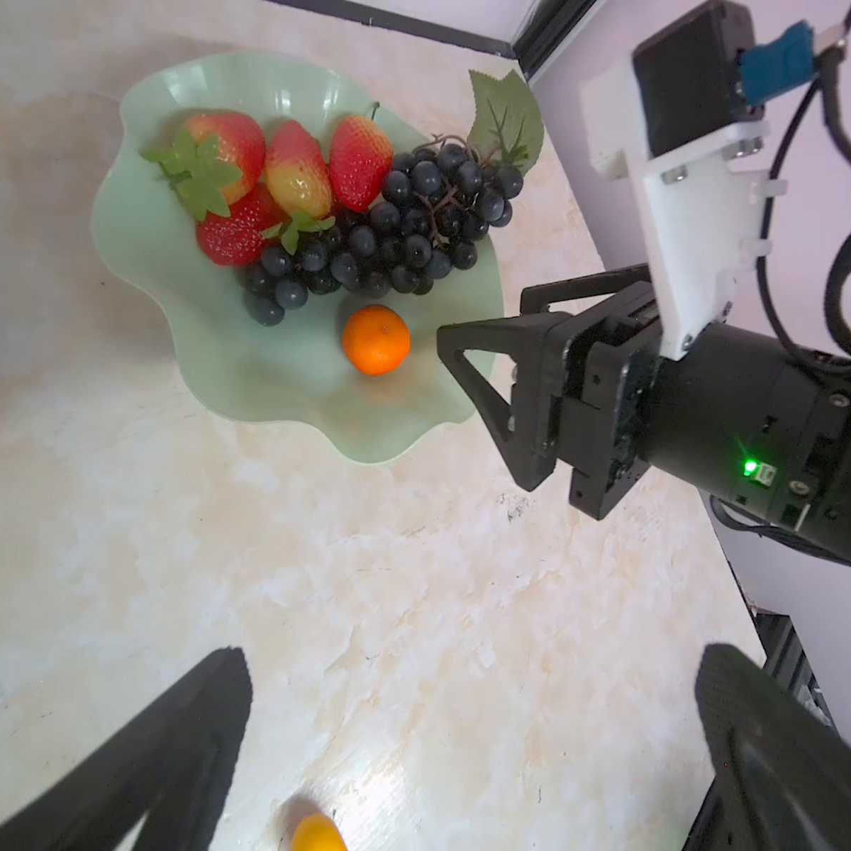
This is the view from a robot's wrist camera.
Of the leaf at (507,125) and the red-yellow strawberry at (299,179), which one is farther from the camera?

The leaf

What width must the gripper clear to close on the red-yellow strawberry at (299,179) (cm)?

About 3.4 cm

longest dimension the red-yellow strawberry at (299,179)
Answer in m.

About 0.050 m

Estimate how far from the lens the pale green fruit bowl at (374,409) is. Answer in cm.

About 27.7 cm

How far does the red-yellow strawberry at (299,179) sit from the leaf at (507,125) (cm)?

About 14.4 cm

